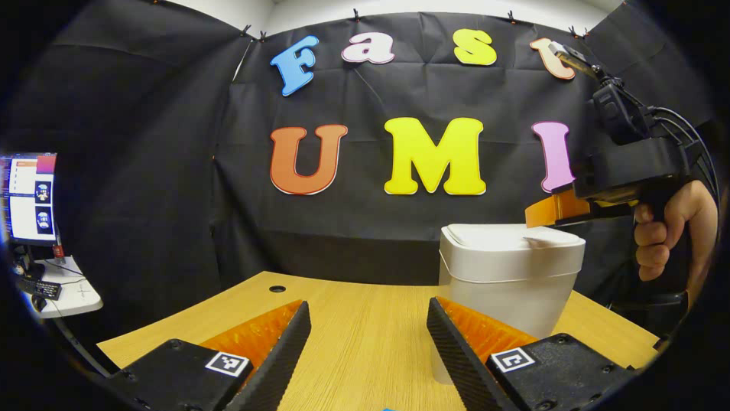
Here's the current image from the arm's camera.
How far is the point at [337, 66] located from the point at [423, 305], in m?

0.962

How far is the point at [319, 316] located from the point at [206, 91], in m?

1.011

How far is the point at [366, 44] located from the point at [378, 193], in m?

0.688

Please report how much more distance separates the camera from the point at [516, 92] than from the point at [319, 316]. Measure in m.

0.172

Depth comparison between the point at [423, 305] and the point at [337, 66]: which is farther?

point at [337, 66]

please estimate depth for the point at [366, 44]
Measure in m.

0.784

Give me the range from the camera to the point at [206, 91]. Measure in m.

0.743

